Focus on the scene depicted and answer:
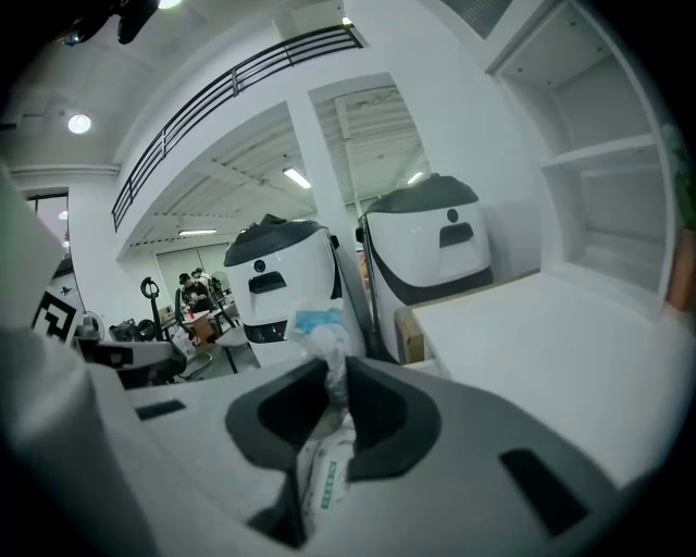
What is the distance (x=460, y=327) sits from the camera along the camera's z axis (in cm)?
21.8

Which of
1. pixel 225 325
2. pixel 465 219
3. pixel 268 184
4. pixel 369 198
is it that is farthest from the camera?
pixel 369 198

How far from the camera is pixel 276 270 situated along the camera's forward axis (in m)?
0.63

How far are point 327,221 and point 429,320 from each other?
3.836ft

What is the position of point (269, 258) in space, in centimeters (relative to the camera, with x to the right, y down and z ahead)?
(-28.7, -7.8, 61.6)

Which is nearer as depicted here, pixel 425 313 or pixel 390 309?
pixel 425 313

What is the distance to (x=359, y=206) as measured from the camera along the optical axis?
4.36 metres

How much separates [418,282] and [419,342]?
1.027 ft

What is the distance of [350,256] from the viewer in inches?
51.27

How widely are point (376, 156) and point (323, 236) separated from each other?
140.64 inches

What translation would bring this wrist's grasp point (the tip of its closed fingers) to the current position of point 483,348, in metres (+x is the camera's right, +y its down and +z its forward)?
(0.189, 0.038, 0.057)

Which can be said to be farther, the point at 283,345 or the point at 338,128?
the point at 338,128

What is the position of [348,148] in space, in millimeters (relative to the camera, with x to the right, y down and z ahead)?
(113, -2174, 2334)

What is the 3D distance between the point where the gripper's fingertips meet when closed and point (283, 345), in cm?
68.4

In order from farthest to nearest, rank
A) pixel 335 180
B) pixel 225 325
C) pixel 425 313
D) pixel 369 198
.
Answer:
pixel 369 198 → pixel 225 325 → pixel 335 180 → pixel 425 313

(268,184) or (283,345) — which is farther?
(268,184)

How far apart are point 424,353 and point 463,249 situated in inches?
18.68

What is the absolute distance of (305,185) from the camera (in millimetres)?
3119

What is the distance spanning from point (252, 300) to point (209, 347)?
228.3cm

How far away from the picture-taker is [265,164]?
2.33m

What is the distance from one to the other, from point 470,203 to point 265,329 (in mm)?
1028

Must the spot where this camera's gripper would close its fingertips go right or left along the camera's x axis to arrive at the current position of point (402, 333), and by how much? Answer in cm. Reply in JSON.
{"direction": "right", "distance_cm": 16.3}

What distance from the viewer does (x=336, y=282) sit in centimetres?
77.5

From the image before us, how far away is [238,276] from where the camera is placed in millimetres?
642

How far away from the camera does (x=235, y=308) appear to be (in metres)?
1.38

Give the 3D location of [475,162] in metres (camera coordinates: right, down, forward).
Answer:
(0.684, -0.590, 0.596)

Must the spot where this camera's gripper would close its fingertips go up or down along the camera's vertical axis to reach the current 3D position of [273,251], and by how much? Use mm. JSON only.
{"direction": "up", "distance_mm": 156}
